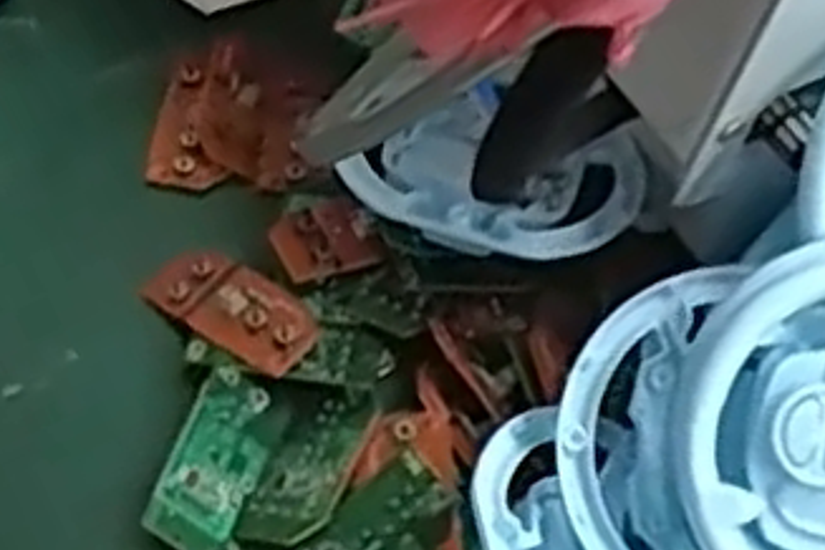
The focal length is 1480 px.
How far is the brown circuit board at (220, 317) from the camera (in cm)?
48.6
